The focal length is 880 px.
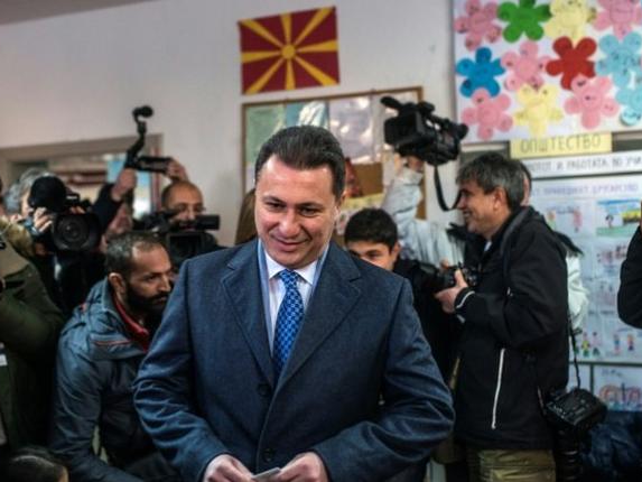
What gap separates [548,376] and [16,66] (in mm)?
3498

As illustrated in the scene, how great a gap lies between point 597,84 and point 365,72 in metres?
1.04

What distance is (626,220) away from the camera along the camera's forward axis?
357 cm

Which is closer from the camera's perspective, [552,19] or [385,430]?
[385,430]

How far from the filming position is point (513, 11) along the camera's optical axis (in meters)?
3.74

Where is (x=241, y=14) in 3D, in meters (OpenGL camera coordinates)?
(-0.39, 1.12, -4.32)

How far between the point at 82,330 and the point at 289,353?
1.10 m

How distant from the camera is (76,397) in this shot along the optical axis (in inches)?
96.8

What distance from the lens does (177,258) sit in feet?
10.3

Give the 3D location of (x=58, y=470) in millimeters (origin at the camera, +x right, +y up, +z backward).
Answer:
(-714, -624, -2357)

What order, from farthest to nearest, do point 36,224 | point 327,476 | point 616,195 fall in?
point 616,195
point 36,224
point 327,476

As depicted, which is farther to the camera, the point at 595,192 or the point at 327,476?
the point at 595,192

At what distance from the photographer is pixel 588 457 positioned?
10.8 ft

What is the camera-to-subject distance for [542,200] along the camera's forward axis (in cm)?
371

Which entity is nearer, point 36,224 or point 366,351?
point 366,351

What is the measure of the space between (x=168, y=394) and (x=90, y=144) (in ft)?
10.7

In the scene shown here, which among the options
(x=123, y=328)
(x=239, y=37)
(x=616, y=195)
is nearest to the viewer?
(x=123, y=328)

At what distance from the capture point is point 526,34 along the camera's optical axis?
12.2 ft

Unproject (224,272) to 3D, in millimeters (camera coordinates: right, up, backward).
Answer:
(-192, -64, -1741)

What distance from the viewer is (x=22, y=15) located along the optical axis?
469cm

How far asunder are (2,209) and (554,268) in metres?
2.42

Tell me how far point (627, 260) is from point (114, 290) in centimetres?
161

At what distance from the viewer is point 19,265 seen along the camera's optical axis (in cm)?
280
